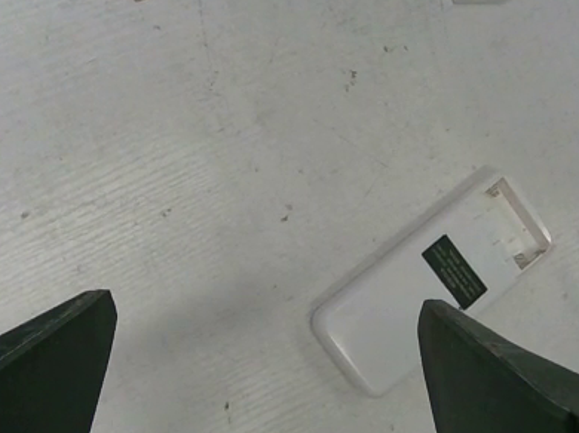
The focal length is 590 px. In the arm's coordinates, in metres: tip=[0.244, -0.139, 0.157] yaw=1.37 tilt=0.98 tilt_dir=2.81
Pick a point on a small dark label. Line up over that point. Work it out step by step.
Small dark label: pixel (443, 257)
Spot straight below the gripper: (224, 299)
Gap right in the picture ≈ 0.108 m
Gap up in the picture ≈ 0.022 m
Picture right, in the arm's axes = (cos(yaw), sin(yaw)) = (cos(1.37), sin(1.37)) = (0.199, 0.980)
Picture up, in the arm's axes = (-sin(yaw), cos(yaw)) = (-0.980, 0.199)
Move = gap right · picture right + gap up · picture up = 0.108 · (0.199, 0.980) + 0.022 · (-0.980, 0.199) = (0.000, 0.110) m
New position = tip + move = (0.244, -0.139) + (0.000, 0.110) = (0.244, -0.029) m
Length of the move = √(0.000² + 0.110²) = 0.110 m
Lined up before the move (within 0.02 m)? 0.110 ≥ 0.02, so no
